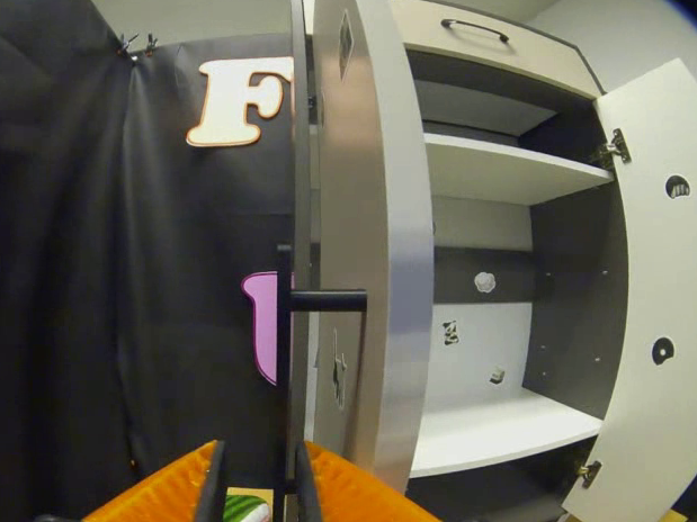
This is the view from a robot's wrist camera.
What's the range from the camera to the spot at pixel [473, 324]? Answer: The spot at pixel [473, 324] sits about 34.1 centimeters away.
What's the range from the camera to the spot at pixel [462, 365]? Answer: The spot at pixel [462, 365] sits about 33.8 centimeters away.
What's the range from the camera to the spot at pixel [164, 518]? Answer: The spot at pixel [164, 518] sits about 6.3 centimeters away.
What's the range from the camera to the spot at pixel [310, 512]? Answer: The spot at pixel [310, 512] sits about 7.8 centimeters away.
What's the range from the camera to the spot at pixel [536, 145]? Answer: The spot at pixel [536, 145] sits about 32.2 centimeters away.
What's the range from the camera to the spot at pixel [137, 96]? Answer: The spot at pixel [137, 96] sits about 40.2 centimeters away.
